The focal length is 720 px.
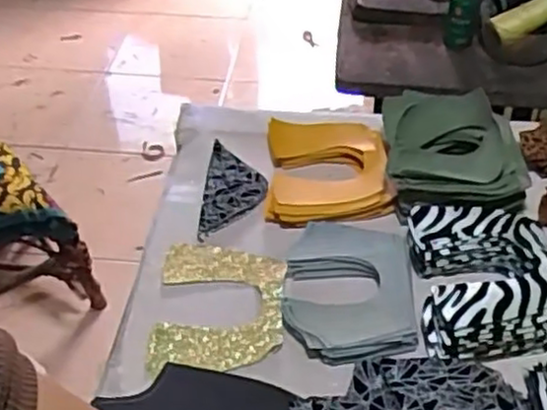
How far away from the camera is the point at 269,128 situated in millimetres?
856

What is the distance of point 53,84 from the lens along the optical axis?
2246 millimetres

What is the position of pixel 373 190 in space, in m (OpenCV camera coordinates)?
(0.109, -0.016, 0.784)

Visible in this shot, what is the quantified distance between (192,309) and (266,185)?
0.582ft

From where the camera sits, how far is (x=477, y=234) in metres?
0.702

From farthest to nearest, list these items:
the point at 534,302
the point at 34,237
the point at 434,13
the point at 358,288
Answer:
the point at 34,237 > the point at 434,13 > the point at 358,288 > the point at 534,302

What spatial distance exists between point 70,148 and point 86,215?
0.328 meters

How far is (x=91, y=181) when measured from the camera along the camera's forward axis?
1.898 metres

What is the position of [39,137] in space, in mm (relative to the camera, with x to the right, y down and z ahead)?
(-652, -188, 2040)

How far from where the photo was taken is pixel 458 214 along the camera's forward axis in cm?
71.7

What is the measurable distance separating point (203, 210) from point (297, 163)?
0.428ft

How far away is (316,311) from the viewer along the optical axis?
66.6 cm

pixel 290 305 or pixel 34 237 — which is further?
pixel 34 237

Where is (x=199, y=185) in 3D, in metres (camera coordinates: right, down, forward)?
(-0.084, -0.022, 0.821)

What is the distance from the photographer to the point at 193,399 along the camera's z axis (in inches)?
24.07

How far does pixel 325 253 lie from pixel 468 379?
0.630 ft

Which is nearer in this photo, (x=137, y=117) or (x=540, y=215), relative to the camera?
(x=540, y=215)

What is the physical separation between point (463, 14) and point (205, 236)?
0.512m

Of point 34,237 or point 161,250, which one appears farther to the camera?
point 34,237

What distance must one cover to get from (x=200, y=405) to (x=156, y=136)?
4.939ft

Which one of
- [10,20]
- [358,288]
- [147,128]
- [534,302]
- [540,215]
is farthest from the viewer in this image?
[10,20]

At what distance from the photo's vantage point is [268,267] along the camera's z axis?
0.723 m

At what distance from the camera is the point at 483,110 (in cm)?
78.6
